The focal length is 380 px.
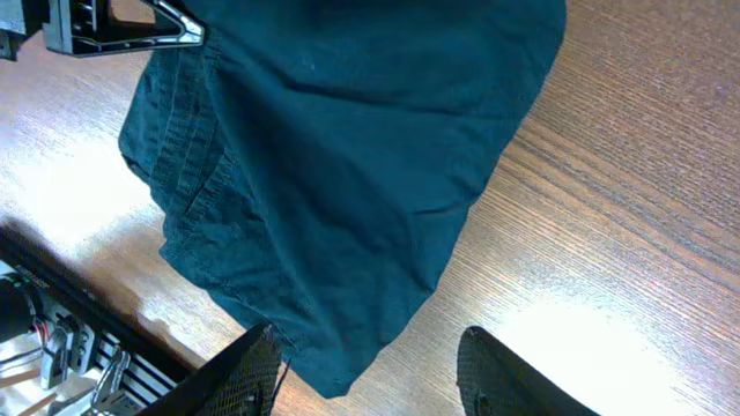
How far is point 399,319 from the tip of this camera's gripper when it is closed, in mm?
200

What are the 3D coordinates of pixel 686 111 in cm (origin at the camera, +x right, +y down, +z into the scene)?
(18.3, -5.5, 21.3)

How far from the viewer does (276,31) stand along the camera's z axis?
25.6 cm

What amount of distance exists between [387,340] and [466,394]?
0.210 m

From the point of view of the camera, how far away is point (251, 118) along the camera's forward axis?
0.274m

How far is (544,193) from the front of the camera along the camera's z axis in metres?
0.245

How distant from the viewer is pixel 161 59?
0.959 feet

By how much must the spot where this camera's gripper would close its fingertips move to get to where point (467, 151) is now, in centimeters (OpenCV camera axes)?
(6.7, -7.1, 15.5)

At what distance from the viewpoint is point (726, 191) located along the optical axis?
21.4cm

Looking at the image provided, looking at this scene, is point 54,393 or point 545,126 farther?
point 54,393

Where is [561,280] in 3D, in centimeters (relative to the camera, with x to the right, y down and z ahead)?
(13.2, 5.0, 25.2)

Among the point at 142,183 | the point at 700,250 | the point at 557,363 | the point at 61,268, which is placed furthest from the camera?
the point at 61,268

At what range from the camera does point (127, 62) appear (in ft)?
1.076

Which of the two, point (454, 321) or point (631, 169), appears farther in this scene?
point (454, 321)

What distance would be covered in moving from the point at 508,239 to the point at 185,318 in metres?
0.311

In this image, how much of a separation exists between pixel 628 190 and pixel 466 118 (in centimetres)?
10.8

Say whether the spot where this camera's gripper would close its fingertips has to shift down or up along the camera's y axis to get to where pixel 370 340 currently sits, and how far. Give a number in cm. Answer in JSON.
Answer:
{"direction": "down", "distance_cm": 6.9}

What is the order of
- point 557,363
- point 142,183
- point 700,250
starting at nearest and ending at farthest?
point 700,250
point 557,363
point 142,183

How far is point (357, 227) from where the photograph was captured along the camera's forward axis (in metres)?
0.279

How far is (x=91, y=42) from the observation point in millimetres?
232

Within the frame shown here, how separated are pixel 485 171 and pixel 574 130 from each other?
2.31 inches

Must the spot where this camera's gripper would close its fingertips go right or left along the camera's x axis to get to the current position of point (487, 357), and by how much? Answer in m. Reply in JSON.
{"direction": "right", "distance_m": 0.025}

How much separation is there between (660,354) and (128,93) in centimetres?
46.1

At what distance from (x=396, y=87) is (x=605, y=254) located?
0.572 feet

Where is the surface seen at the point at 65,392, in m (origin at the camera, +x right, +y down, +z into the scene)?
(-0.345, 0.213, 0.425)

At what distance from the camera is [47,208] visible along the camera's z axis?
1.310 feet

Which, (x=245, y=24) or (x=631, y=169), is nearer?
(x=631, y=169)
